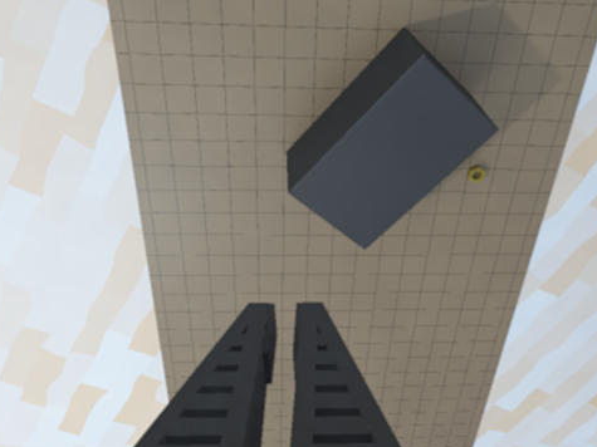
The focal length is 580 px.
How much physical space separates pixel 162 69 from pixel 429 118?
15.0 centimetres

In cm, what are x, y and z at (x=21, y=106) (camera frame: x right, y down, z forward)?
(-15.7, -6.7, 34.0)

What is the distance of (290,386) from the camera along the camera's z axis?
47.2 centimetres

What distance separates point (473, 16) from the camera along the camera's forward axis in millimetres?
318

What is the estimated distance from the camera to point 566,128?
1.167ft

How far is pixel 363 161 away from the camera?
0.304 meters

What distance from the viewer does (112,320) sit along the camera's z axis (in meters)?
0.429

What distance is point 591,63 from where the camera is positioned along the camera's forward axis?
0.335 m

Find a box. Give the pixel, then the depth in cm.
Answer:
(386,141), 29.8 cm

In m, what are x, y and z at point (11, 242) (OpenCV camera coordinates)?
(-0.188, 0.013, 0.389)

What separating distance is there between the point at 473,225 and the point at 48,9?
0.286m

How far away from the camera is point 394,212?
322mm

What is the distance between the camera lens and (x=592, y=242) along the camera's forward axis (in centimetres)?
40.6

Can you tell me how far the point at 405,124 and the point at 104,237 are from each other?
8.45 inches

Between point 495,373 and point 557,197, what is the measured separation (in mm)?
171

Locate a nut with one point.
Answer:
(475,177)
